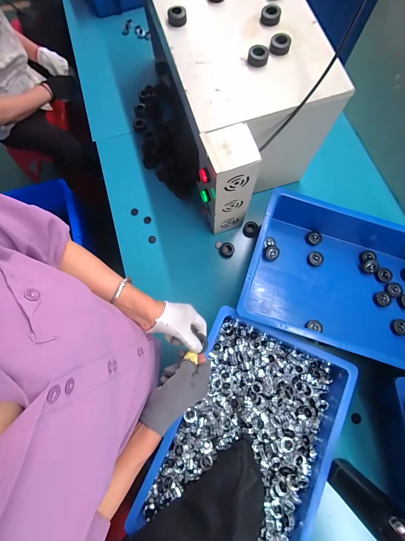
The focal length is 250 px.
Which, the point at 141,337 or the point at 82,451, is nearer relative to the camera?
the point at 82,451

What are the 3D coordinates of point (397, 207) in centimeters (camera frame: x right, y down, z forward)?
(58.8, -18.9, 74.7)

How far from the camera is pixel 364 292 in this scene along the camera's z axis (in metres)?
0.624

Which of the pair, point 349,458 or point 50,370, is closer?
point 50,370

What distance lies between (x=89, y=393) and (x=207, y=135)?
0.422 metres

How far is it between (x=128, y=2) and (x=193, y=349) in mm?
1103

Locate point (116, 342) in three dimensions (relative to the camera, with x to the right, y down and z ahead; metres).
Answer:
(-0.114, 0.095, 0.328)

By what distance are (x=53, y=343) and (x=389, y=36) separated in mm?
993

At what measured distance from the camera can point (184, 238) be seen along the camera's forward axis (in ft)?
2.346

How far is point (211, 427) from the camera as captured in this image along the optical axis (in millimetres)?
504

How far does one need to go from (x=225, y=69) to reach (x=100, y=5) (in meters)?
0.723

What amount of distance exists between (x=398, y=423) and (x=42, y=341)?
66.9cm

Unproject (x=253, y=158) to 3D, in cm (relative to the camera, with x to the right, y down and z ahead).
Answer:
(8.6, -18.9, 42.1)

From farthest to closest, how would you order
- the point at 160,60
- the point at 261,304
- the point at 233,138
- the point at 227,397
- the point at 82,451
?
the point at 160,60 > the point at 261,304 > the point at 227,397 > the point at 233,138 > the point at 82,451

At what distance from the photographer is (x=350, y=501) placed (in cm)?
45.9

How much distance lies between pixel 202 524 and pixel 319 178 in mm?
842

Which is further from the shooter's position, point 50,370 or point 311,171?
point 311,171

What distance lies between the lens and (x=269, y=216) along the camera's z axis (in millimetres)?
563

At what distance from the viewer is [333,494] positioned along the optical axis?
2.193ft

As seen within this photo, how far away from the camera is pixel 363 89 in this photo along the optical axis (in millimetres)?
754

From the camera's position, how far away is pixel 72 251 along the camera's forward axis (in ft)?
1.365

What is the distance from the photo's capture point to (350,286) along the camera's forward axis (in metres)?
0.630

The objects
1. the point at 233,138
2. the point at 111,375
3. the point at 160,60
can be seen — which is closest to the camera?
the point at 111,375
